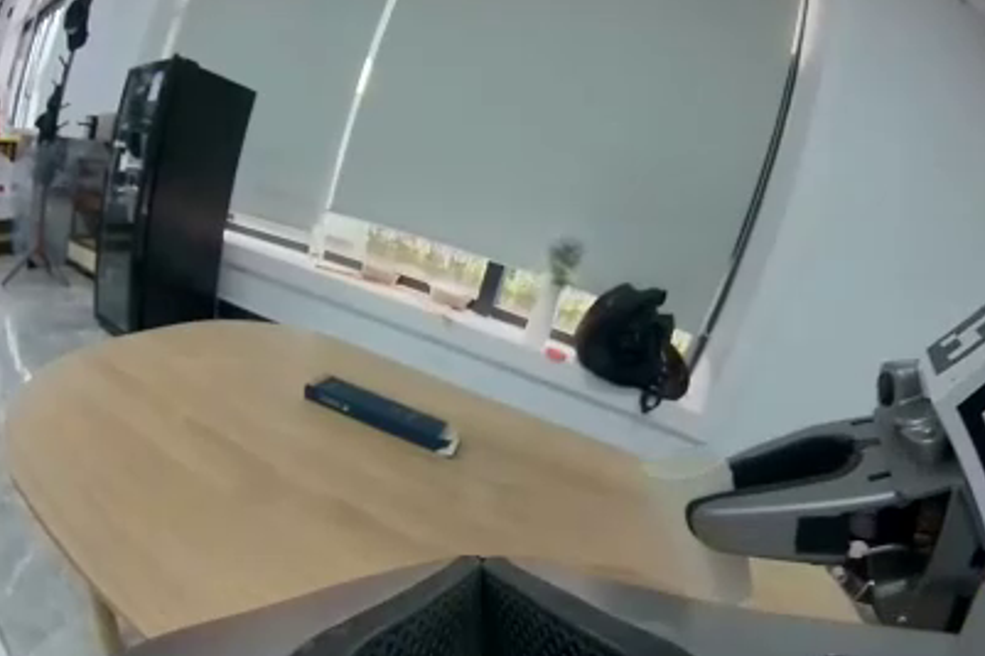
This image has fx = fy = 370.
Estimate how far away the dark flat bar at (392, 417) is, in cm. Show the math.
True size ≈ 18.2 cm
Edges: (309, 383), (457, 444)
Apparent size = √((457 - 309)² + (444 - 383)²) = 160 px
Distance from the camera = focal length × true size / apparent size = 370 × 18.2 / 160 = 42.1 cm
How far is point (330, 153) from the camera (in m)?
1.50
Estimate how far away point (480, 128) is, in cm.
132.2
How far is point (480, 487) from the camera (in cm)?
35.6
